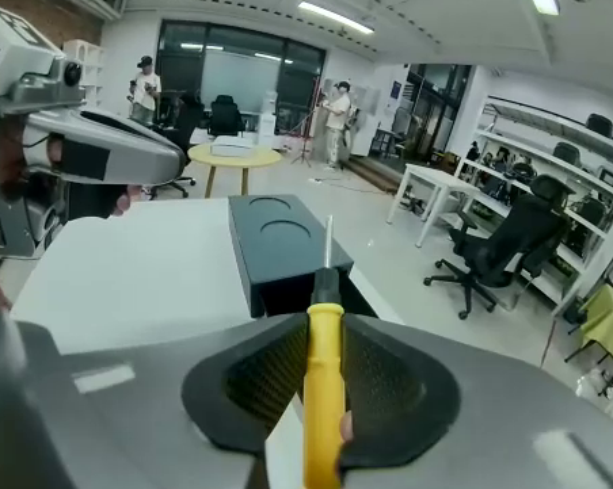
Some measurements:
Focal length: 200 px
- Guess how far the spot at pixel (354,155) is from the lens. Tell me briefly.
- The camera sees the spot at pixel (354,155) at a depth of 4920 millimetres.
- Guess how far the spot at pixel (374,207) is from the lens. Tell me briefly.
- The camera sees the spot at pixel (374,207) at a depth of 2768 millimetres.
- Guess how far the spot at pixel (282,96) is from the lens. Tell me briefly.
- The camera sees the spot at pixel (282,96) at a depth of 4136 millimetres.
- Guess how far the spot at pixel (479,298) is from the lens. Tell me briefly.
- The camera sees the spot at pixel (479,298) at a depth of 1500 millimetres.
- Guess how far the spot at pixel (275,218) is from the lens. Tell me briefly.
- The camera sees the spot at pixel (275,218) at a depth of 367 millimetres.
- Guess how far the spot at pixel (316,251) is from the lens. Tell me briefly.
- The camera sees the spot at pixel (316,251) at a depth of 311 millimetres.
